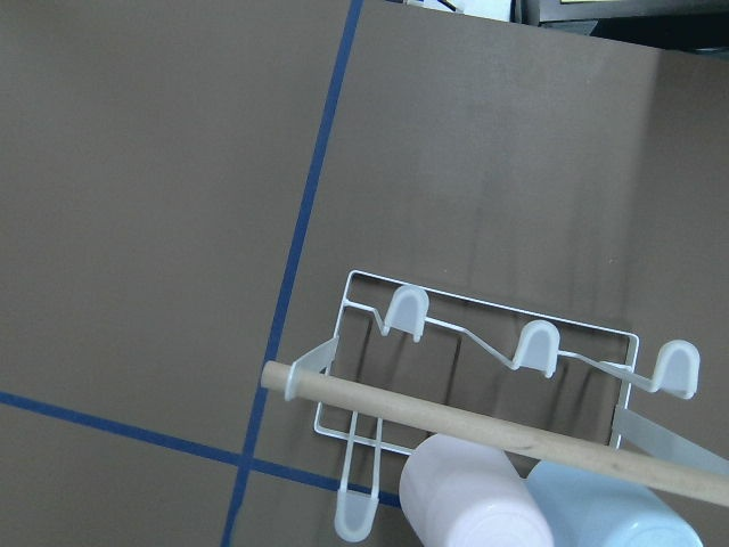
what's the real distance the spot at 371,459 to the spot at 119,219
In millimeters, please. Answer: Just about 294mm.
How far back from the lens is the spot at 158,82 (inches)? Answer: Roughly 18.0in from the viewpoint.
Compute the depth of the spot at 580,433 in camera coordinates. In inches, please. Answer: It's about 16.1in away.
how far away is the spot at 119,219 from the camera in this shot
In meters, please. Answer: Depth: 0.453m.
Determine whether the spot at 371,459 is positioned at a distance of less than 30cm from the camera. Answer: No
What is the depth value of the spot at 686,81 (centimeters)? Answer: The camera is 41.9cm from the spot at 686,81.
